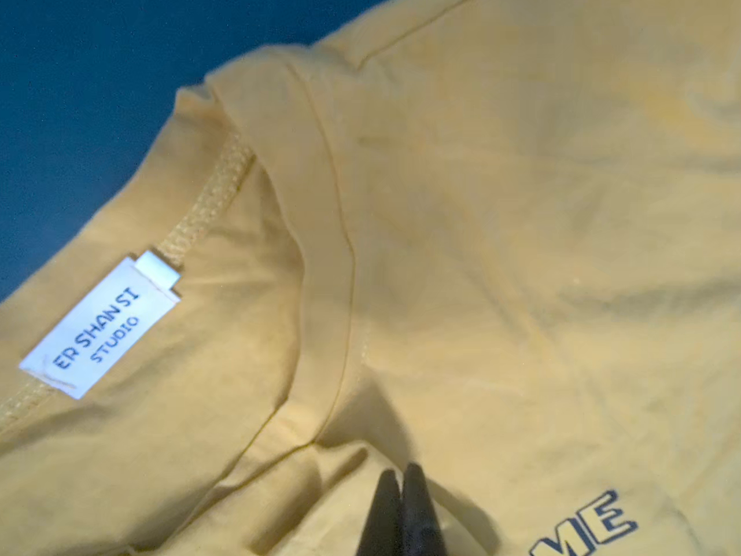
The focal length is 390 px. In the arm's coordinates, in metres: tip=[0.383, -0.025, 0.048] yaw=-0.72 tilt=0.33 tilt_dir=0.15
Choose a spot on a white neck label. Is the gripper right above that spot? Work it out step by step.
White neck label: at (100, 326)
Where the gripper would land: (375, 384)
Offset right in the picture ≈ -0.076 m
Offset up in the picture ≈ 0.025 m
Picture right, in the arm's axes = (cos(yaw), sin(yaw)) = (cos(-0.72), sin(-0.72)) = (0.752, -0.659)
Picture up, in the arm's axes = (-sin(yaw), cos(yaw)) = (0.659, 0.752)
Move = offset right × picture right + offset up × picture up = -0.076 × (0.752, -0.659) + 0.025 × (0.659, 0.752) = (-0.041, 0.069) m
Target = tip + move = (0.383, -0.025) + (-0.041, 0.069) = (0.342, 0.044) m
Distance to move = √((-0.041)² + 0.069²) = 0.080 m
Lined up (within 0.02 m)? 0.080 ≥ 0.02, so no
